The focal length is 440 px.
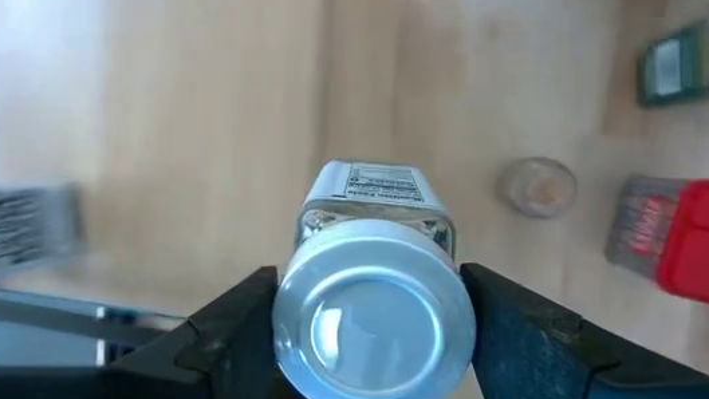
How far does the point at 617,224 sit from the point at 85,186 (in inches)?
13.67

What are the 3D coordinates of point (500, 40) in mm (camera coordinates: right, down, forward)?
(106, -116, 326)

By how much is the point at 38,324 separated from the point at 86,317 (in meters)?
0.03

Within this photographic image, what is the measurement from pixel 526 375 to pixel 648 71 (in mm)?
298

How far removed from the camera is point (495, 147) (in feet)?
1.09

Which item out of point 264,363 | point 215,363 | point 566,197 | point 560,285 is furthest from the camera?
point 560,285

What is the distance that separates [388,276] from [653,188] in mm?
270

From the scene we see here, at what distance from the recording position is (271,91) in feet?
0.68

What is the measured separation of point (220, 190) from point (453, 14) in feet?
0.74

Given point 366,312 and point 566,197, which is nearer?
point 366,312

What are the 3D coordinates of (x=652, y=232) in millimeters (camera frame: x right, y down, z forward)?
(179, 20, 270)

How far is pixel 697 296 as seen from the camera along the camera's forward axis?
24.5 cm

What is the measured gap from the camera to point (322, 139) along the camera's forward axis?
35.4 cm

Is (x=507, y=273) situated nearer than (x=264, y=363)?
No

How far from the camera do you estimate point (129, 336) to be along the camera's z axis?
0.23 meters

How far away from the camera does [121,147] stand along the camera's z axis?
223 mm

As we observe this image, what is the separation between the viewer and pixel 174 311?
0.23 metres

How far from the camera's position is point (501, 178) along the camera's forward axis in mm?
333

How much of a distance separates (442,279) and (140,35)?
20.7 centimetres

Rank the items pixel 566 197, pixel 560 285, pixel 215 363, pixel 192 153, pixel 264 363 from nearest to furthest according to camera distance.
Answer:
pixel 215 363
pixel 264 363
pixel 192 153
pixel 566 197
pixel 560 285

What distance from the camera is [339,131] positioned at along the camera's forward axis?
0.35 metres

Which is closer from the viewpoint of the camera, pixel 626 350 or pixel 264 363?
pixel 626 350

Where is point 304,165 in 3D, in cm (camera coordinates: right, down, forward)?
(-2.4, -1.6, 20.7)
